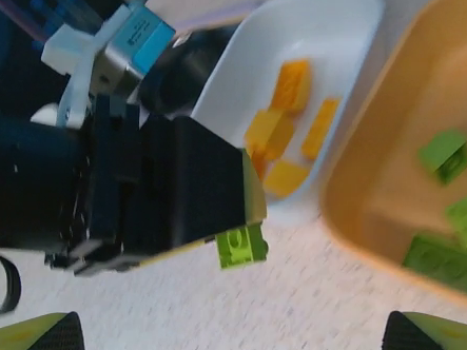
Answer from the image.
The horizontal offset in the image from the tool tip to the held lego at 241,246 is 0.6 centimetres right.
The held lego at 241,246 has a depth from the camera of 22.0 centimetres.
